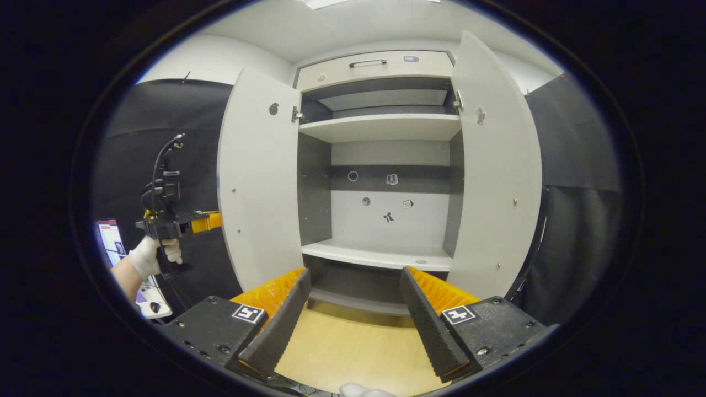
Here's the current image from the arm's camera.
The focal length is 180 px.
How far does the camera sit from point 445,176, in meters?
Approximately 0.541 m.
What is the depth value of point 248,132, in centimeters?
Maybe 28.8 cm.
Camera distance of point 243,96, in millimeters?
About 245 mm.
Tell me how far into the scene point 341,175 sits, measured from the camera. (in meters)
About 0.660 m.
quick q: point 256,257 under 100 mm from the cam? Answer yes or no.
no
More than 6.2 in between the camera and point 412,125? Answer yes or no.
yes
